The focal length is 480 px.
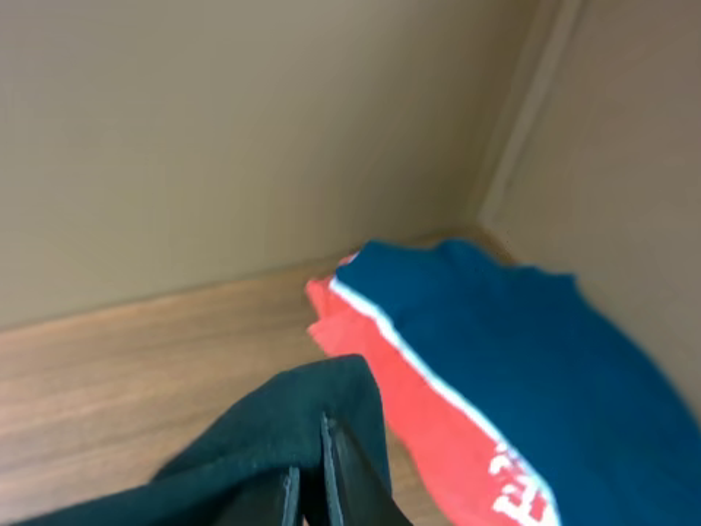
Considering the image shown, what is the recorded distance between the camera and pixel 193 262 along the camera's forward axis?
0.700 metres

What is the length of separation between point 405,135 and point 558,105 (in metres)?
0.217

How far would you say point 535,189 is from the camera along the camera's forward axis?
75.3 cm

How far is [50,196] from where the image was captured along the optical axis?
55.0cm

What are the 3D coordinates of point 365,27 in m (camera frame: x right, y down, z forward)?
(0.018, -0.282, 0.567)

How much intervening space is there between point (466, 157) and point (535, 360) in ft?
1.113

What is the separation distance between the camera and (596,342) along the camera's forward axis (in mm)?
630

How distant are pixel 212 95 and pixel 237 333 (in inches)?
12.63

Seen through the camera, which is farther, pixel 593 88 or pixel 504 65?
pixel 504 65

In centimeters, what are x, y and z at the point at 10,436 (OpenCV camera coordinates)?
(-40.0, 20.4, 52.8)

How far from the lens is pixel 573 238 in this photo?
704 mm

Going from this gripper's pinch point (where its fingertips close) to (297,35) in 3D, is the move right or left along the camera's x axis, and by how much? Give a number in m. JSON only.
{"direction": "left", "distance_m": 0.056}

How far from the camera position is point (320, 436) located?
0.080m

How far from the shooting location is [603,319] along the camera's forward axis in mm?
657

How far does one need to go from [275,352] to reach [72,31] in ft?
1.442

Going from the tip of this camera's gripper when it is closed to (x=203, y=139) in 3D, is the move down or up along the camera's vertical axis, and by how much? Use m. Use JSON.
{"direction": "up", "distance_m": 0.189}

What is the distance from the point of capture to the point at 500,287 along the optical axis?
685 mm

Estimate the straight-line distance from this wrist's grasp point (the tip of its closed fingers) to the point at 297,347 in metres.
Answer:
0.570

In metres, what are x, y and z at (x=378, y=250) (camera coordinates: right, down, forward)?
(0.044, -0.020, 0.761)

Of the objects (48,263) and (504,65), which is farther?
(504,65)

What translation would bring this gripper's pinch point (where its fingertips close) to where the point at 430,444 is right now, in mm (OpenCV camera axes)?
(96, 172, 450)

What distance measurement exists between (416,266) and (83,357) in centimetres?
48.5

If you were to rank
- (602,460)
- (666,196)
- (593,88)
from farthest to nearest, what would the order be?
(593,88), (666,196), (602,460)

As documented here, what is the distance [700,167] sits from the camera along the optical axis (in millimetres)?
533

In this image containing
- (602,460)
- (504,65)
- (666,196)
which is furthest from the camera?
(504,65)

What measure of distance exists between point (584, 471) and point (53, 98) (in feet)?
2.245

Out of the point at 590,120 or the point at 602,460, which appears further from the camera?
the point at 590,120
